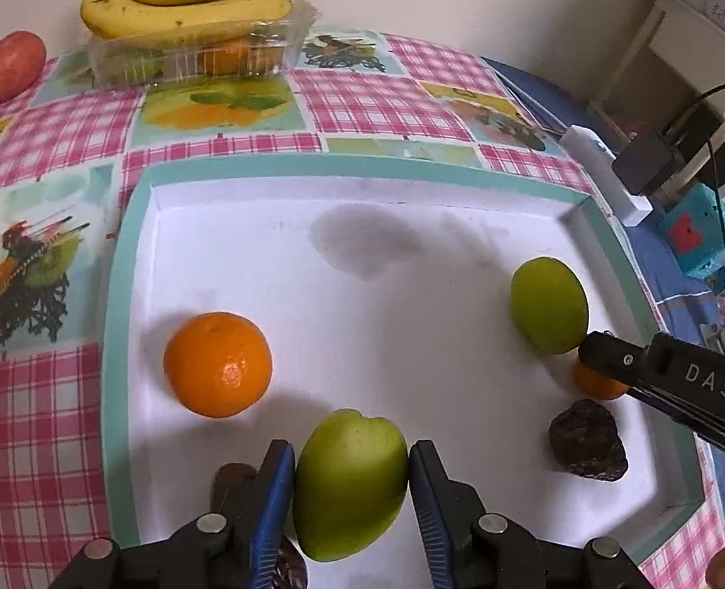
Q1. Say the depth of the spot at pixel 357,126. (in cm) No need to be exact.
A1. 25 cm

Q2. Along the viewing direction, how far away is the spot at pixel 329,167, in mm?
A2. 194 mm

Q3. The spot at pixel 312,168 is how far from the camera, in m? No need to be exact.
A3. 0.19 m

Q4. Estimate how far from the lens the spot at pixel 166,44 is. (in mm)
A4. 209 mm

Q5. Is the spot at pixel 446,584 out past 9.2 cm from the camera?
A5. no

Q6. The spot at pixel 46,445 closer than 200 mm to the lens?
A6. yes

